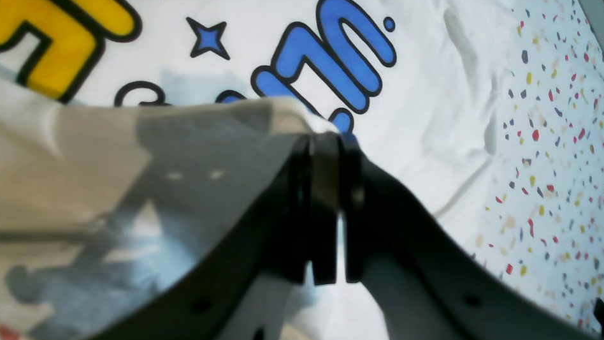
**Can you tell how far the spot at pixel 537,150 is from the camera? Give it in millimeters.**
345 millimeters

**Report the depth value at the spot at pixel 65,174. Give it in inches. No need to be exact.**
6 inches

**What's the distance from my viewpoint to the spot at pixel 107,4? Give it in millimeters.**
167 millimeters

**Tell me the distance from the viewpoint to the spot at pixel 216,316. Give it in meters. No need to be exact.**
0.06 meters

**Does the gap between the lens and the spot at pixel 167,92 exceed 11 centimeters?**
Yes

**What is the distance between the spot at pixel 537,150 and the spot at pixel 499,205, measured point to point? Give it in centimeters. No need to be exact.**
9 centimeters

